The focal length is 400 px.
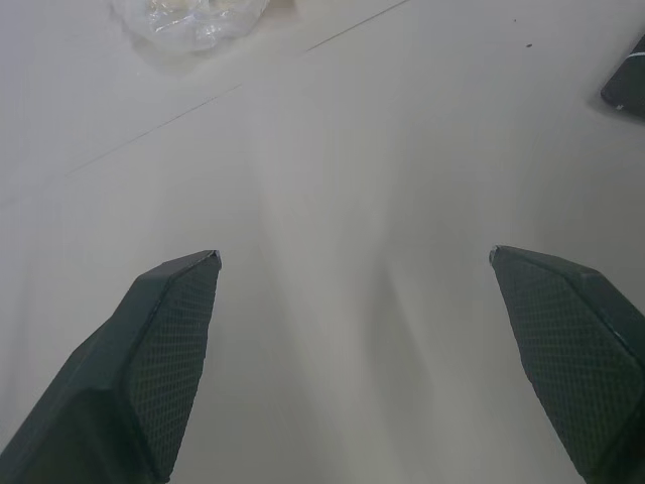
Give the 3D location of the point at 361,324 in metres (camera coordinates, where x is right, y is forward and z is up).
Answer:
(0.015, 0.155, -0.032)

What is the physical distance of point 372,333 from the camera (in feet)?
0.50

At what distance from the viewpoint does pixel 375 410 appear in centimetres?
13.7

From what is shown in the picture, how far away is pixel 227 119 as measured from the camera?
24.3cm

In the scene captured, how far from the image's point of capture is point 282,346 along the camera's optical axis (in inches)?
6.14

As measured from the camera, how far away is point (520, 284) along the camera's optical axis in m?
0.09

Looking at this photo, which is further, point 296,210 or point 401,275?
point 296,210

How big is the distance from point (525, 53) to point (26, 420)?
0.832 feet

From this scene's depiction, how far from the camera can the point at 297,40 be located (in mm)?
268

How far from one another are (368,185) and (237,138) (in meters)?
0.09

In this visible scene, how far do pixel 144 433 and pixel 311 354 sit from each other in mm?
96

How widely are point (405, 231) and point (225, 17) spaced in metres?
0.22

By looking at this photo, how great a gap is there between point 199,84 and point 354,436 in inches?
9.52

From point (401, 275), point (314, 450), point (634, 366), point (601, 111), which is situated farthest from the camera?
point (601, 111)

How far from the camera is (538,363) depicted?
0.08 m

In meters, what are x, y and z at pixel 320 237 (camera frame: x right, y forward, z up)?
(-0.001, 0.180, 0.002)

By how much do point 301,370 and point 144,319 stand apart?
0.315ft

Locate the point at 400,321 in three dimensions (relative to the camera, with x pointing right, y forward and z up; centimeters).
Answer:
(3.0, 15.1, -3.0)

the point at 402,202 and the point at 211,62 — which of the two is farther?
the point at 211,62

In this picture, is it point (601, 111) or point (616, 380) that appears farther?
point (601, 111)

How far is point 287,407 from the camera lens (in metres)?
0.14

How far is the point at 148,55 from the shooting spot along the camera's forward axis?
0.992ft

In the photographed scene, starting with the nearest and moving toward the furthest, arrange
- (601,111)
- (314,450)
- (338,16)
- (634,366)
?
(634,366), (314,450), (601,111), (338,16)
